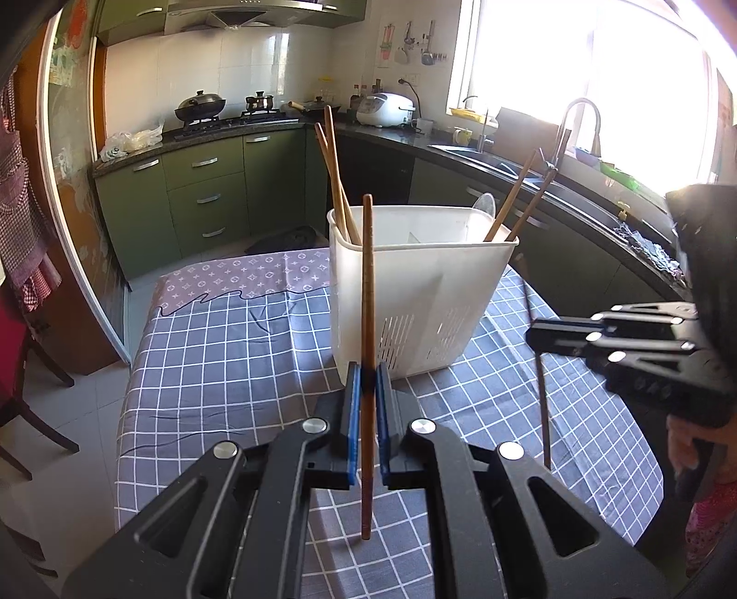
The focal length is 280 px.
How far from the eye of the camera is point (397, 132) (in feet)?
4.045

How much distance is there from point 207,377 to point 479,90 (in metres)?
1.765

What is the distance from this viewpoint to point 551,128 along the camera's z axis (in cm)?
89.9

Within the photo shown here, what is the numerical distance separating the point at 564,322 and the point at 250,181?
5.625ft

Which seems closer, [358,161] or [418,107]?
[358,161]

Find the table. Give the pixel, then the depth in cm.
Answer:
(221, 350), 28.4 cm

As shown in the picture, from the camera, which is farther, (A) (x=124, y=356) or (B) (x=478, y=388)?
(A) (x=124, y=356)

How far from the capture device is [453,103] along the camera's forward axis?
1272 millimetres

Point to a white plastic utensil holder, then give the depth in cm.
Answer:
[429, 286], 19.8 cm

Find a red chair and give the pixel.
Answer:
(19, 369)

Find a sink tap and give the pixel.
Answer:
(560, 146)

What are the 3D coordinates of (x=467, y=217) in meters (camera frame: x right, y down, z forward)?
(0.092, -0.077, 0.240)

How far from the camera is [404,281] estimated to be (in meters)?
0.189

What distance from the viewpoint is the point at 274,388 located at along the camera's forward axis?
259mm

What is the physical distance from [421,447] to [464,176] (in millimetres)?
953

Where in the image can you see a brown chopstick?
(367, 286)

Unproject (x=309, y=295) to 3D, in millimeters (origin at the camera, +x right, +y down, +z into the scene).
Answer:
(-74, -8, 368)

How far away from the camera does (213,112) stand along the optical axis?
1205 millimetres

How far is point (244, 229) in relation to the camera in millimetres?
1649

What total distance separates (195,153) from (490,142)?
151.3 centimetres

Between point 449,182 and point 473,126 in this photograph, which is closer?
point 449,182

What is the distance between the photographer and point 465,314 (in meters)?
0.237
